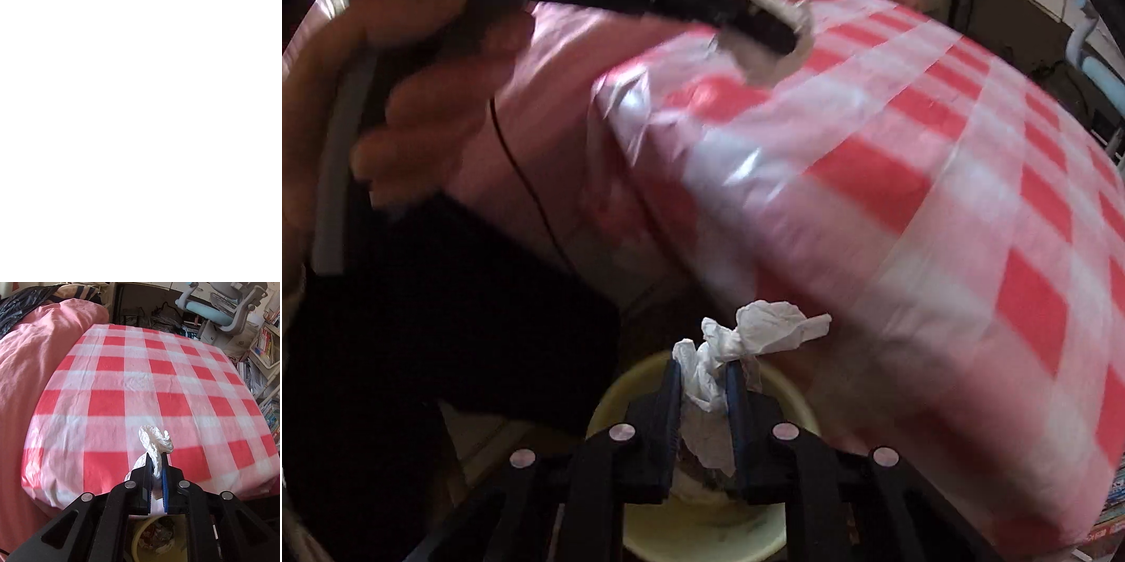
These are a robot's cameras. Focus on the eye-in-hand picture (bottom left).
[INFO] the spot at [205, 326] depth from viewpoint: 96.3 cm.
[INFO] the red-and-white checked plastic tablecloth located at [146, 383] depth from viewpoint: 25.2 cm.
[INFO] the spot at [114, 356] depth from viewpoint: 28.5 cm.
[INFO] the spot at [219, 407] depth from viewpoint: 25.0 cm.
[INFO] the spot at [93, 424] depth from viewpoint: 18.8 cm.
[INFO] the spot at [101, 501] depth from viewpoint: 6.9 cm.
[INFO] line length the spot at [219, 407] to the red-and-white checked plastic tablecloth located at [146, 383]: 15.6 cm.
